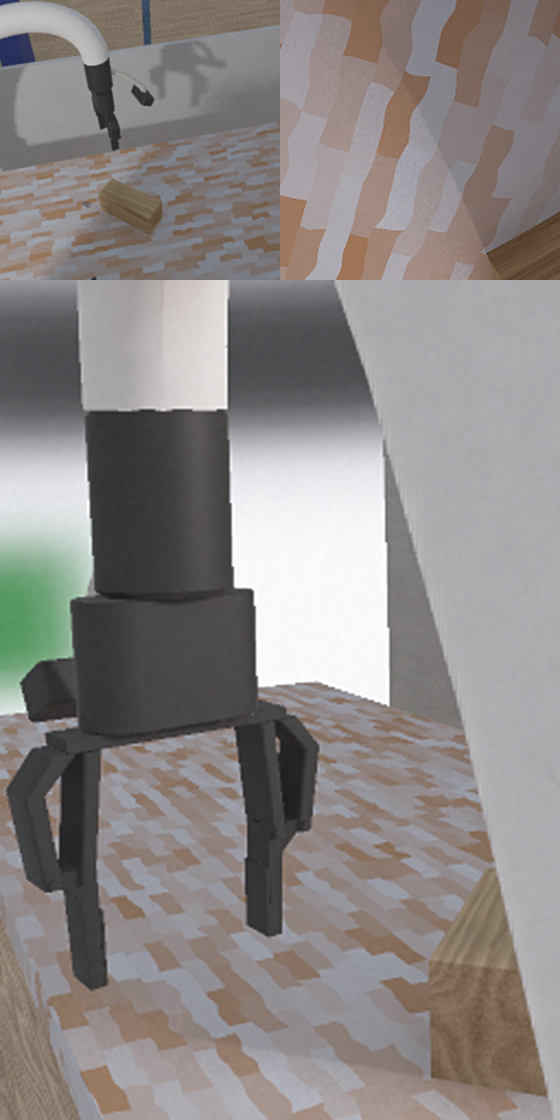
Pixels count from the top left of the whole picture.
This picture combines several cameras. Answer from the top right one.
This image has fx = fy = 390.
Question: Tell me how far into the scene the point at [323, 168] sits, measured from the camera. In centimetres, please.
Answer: 19.3 cm

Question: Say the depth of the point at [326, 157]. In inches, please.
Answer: 7.5 in

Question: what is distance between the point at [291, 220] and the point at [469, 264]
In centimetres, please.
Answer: 11.3 cm

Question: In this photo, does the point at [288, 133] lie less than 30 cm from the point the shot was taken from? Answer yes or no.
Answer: Yes

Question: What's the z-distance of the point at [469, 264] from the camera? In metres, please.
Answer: 0.235 m

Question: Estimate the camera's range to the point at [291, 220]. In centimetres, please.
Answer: 19.8 cm

